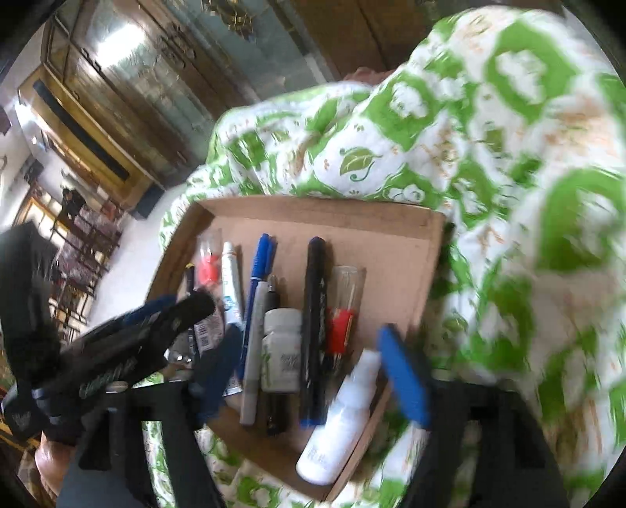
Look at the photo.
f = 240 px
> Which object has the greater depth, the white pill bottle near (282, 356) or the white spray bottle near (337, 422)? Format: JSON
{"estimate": "white pill bottle"}
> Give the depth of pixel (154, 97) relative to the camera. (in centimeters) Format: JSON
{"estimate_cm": 107.8}
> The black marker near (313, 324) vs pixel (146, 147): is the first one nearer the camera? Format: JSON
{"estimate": true}
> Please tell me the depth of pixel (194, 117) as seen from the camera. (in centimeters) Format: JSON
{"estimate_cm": 121.4}
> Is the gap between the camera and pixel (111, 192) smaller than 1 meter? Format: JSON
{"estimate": false}
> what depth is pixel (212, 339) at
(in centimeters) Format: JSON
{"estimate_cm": 20.6}
